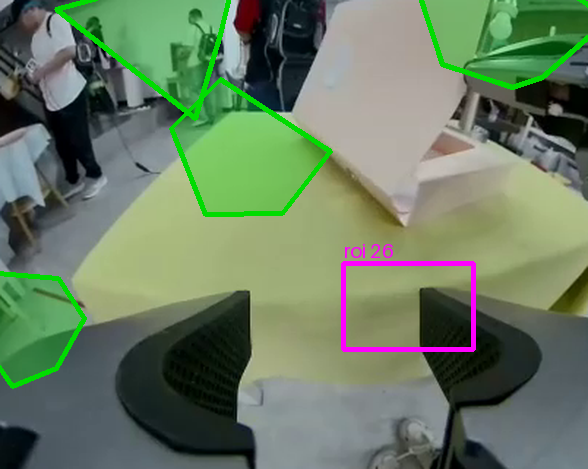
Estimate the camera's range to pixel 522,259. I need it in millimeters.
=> 173 millimeters.
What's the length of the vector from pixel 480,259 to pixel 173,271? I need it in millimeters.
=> 293 millimeters.
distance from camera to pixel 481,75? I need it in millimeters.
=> 95 millimeters.
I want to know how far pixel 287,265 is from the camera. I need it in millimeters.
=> 199 millimeters.
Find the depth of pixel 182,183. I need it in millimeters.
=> 303 millimeters.
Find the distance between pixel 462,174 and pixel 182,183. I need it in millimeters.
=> 366 millimeters.
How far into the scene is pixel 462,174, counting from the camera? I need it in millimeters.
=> 200 millimeters.
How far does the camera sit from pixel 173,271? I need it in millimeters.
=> 193 millimeters.
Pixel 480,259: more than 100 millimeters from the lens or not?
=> Yes.
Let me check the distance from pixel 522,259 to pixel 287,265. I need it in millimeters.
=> 256 millimeters.
